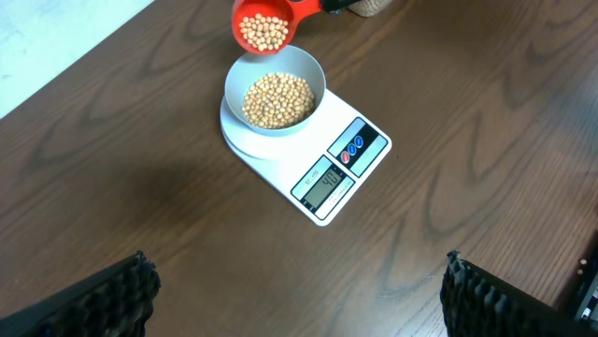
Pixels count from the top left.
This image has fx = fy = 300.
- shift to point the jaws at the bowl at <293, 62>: Left 0.9 centimeters; up 2.2 centimeters.
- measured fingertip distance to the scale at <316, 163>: 30.5 centimeters.
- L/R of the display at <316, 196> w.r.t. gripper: Right.
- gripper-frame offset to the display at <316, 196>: Right 2.0 centimeters; down 12.9 centimeters; forward 26.1 centimeters.
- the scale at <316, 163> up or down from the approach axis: Down.
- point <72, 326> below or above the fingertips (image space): Below.
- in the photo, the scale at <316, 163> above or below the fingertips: Above.
